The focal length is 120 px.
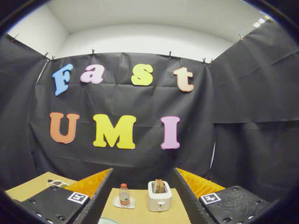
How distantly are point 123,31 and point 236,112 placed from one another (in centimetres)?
156.8

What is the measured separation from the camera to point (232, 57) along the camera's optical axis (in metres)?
0.70

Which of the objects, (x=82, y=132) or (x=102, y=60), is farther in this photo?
(x=102, y=60)

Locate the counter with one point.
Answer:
(139, 217)

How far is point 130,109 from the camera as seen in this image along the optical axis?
932 mm

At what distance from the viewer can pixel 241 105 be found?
64.3cm

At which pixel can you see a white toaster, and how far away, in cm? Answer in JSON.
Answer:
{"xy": [159, 196], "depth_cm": 44.3}

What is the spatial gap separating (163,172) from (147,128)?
45.9 centimetres

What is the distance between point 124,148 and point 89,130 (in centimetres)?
33.7

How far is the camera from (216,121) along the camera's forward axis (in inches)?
35.17

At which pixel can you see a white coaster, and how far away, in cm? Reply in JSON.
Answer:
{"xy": [132, 204], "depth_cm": 48.8}

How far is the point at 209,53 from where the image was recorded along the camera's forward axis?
3.733 ft

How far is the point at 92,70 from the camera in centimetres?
97.2

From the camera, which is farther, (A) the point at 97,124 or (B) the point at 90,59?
(B) the point at 90,59

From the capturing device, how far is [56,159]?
0.74 metres

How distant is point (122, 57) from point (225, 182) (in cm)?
156.2

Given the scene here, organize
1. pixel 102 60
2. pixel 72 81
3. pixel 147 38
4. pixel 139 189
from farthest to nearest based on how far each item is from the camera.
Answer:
pixel 147 38
pixel 102 60
pixel 72 81
pixel 139 189

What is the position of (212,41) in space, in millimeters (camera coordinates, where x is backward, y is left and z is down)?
(-1141, -872, -1123)

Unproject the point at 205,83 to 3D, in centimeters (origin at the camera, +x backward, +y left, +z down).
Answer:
(-100.4, -53.3, -31.9)

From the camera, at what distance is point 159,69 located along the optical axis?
1.03m
